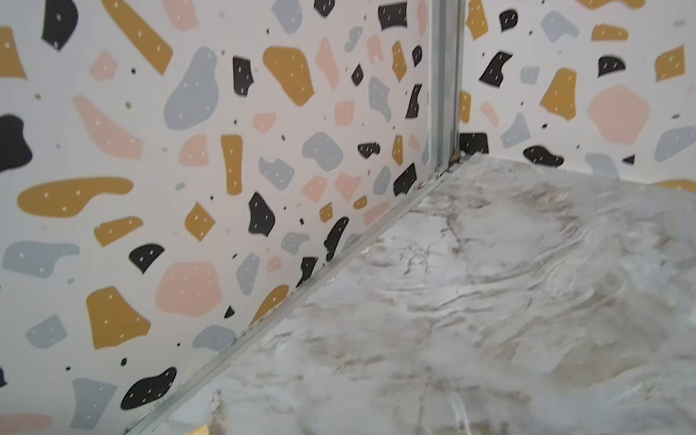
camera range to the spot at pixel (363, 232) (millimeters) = 498
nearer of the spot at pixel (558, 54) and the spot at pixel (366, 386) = spot at pixel (366, 386)
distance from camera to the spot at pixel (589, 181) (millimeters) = 444
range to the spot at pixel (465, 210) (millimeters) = 427
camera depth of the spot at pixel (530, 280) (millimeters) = 323
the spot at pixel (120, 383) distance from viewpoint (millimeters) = 288
